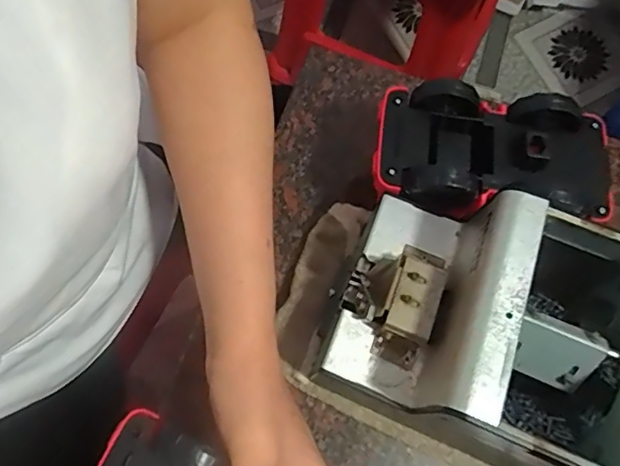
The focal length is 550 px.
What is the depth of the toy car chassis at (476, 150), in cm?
36.2
